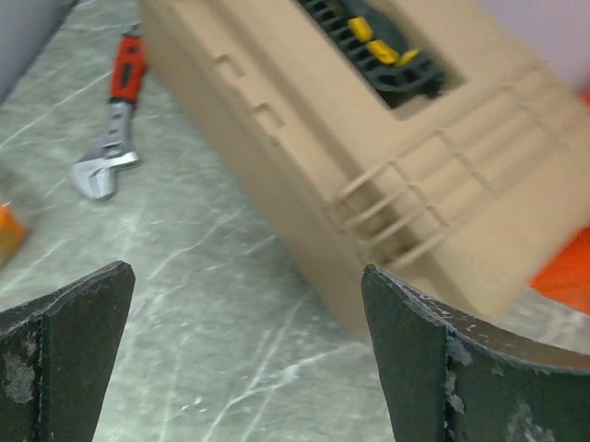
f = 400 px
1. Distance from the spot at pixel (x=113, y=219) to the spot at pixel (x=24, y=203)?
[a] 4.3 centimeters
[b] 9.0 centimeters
b
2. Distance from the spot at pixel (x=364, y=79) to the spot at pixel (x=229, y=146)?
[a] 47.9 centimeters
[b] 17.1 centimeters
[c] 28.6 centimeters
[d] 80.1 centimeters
b
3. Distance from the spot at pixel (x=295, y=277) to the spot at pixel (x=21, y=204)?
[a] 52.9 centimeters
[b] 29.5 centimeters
b
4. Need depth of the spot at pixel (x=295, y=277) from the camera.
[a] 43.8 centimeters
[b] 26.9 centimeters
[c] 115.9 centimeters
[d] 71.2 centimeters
a
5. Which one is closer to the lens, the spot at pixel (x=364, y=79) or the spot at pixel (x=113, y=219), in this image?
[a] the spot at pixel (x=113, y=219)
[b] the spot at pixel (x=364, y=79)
b
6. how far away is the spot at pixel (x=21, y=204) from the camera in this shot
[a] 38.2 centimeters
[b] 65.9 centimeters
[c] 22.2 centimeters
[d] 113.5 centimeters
a
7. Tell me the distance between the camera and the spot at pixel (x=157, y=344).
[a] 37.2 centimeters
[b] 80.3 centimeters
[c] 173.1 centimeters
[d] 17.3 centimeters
a
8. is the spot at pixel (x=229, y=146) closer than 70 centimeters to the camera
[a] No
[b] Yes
b
